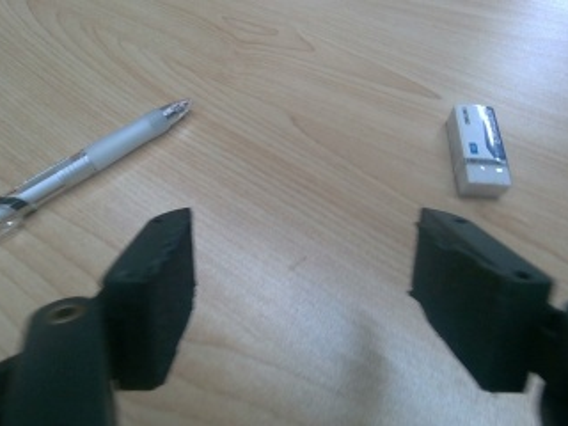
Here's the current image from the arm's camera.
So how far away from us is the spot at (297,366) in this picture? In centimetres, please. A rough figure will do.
13 cm
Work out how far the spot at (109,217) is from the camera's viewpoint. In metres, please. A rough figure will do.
0.16 m
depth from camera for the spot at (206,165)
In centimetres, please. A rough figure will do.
17 cm
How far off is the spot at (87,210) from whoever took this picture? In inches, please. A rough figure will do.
6 in
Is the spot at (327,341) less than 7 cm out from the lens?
No
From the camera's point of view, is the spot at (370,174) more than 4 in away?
Yes
